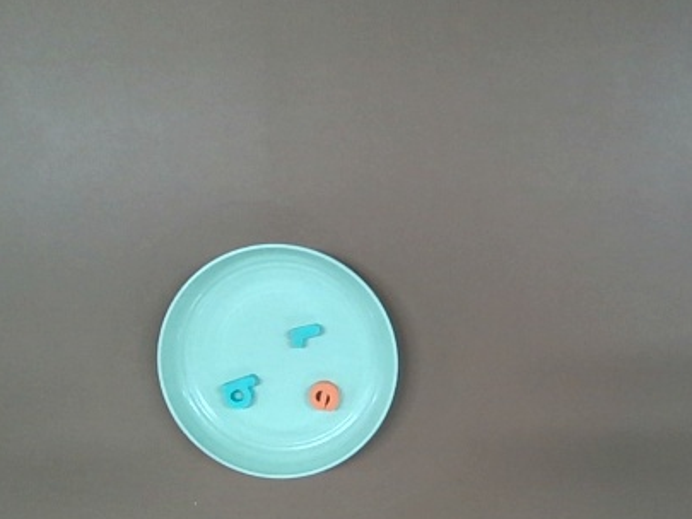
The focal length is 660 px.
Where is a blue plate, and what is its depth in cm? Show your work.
Pixel: (274, 318)
Edge pixels: (158, 361), (397, 361)
Apparent size = 397 - 158 = 239 px
Physical size ~ 19.9 cm
Depth = focal length * physical size / apparent size = 660 * 19.9 / 239 = 55.0 cm
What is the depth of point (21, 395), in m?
0.581
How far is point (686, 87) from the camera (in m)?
0.532
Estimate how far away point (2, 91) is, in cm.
54.0
